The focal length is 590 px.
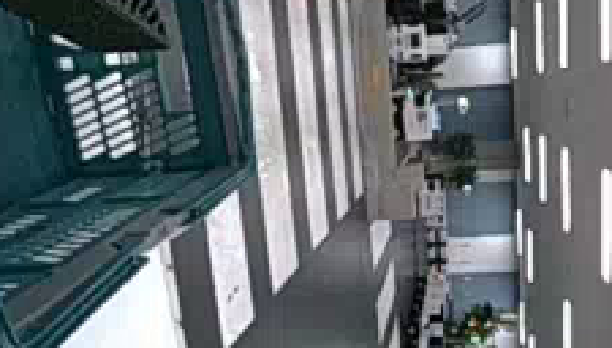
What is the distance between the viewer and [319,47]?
192.50 inches

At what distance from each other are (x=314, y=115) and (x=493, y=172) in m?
7.227

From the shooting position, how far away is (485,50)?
10804mm

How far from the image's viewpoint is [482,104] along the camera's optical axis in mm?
10832

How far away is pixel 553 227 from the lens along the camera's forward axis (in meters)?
9.062

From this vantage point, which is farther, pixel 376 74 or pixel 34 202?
pixel 376 74

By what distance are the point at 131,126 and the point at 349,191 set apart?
5251mm

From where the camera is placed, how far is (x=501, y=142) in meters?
10.746

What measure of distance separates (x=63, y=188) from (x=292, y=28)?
378.8cm

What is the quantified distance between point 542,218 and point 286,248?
6936 millimetres

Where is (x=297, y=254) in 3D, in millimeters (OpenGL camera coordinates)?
(-44, -531, -3906)

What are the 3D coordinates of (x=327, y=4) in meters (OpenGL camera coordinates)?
(0.209, 1.488, -5.320)

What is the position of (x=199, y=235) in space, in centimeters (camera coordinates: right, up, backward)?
(-42.8, -25.6, -250.7)

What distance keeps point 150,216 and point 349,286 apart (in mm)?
5211

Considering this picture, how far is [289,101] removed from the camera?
395.9 cm

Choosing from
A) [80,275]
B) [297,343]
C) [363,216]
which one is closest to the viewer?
[80,275]

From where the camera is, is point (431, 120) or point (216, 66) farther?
point (431, 120)

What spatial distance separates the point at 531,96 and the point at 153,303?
32.318 ft

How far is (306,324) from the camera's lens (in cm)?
394.3

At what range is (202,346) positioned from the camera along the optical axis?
8.010ft

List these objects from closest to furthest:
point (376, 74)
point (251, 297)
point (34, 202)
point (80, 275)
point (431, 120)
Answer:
point (80, 275), point (34, 202), point (251, 297), point (376, 74), point (431, 120)

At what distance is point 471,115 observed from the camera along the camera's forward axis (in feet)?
35.800
